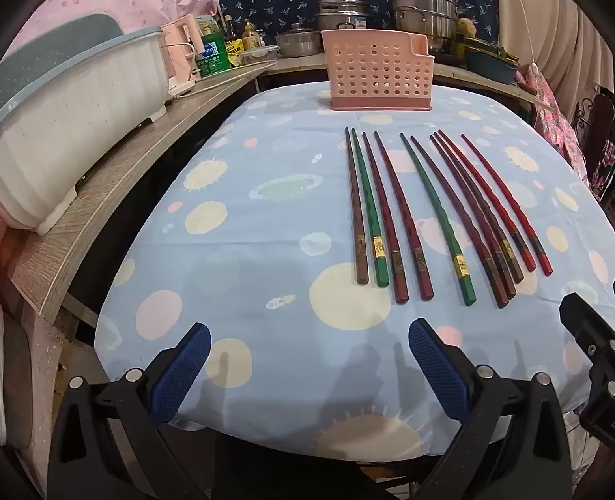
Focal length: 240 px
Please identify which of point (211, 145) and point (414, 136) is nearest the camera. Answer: point (414, 136)
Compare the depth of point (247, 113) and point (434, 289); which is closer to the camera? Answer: point (434, 289)
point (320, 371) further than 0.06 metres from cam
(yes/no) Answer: yes
